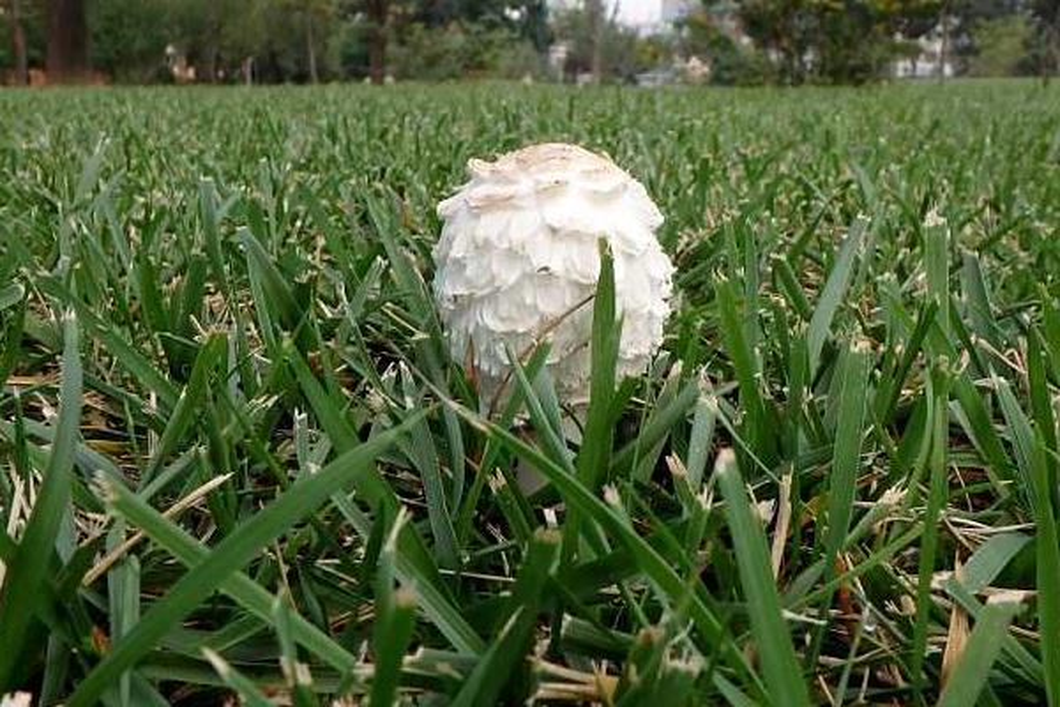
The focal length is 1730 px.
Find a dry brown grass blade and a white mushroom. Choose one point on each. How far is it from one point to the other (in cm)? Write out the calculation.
Dry brown grass blade: pixel (140, 532), depth ≈ 33.8 cm
White mushroom: pixel (548, 264), depth ≈ 37.0 cm
Offset across the image ≈ 9.7 cm
Depth offset = 37.0 - 33.8 = 3.2 cm
Straight-line distance = sqrt(offset across the image^2 + depth offset^2) = sqrt(9.7^2 + 3.2^2) = 10.2 cm
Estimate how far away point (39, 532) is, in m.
0.306
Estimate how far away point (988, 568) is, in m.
0.346
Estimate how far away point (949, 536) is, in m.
0.367
